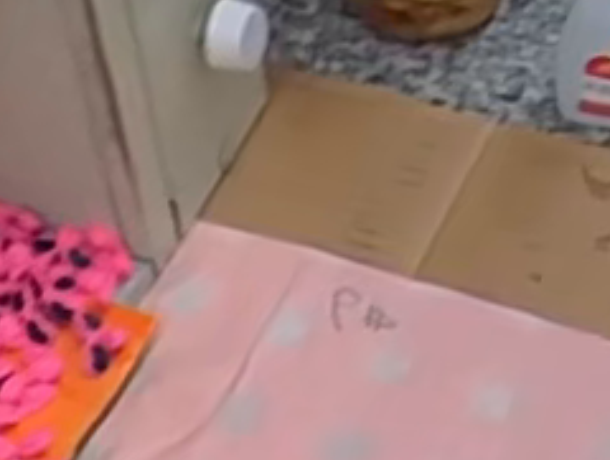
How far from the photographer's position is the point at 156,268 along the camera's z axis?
55.1cm

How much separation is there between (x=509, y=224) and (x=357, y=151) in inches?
2.99

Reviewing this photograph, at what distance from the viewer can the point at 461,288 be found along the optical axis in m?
0.543

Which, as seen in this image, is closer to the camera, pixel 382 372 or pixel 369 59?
pixel 382 372

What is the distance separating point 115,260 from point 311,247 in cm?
7.4

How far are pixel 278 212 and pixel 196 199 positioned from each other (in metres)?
0.037

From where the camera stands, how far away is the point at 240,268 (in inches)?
21.96

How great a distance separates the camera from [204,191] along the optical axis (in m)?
0.584

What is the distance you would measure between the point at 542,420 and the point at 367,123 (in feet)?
0.572

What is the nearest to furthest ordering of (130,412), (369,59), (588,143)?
(130,412)
(588,143)
(369,59)

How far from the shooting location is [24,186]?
54.5 cm

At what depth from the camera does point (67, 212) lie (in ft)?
1.791

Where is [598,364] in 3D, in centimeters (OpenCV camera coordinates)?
(10.5, 4.8, 51.0)

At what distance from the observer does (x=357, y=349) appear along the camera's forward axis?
0.524 metres

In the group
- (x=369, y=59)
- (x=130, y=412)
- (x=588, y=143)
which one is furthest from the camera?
(x=369, y=59)

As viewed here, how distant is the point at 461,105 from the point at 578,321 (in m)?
0.136

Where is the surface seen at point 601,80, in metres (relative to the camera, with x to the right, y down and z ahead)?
(0.122, -0.062, 0.591)

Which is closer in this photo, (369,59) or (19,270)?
(19,270)

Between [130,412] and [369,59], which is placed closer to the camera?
[130,412]

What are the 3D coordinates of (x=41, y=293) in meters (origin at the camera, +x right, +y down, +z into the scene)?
(-0.092, 0.023, 0.517)

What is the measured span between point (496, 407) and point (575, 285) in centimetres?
6.7

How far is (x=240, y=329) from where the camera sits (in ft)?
1.757

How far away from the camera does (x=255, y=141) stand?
1.964 feet
